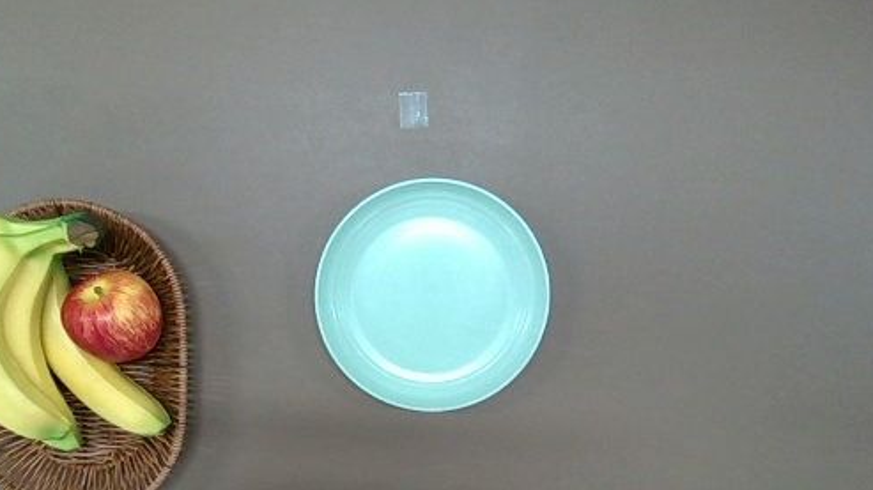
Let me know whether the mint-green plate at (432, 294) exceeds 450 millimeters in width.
nope
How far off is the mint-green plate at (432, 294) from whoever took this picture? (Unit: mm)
approx. 598 millimeters
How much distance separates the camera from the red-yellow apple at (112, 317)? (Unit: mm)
approx. 549 millimeters
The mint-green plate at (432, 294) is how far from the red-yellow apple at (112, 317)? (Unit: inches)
approx. 10.5 inches
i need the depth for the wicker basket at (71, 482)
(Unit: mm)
approx. 625 millimeters
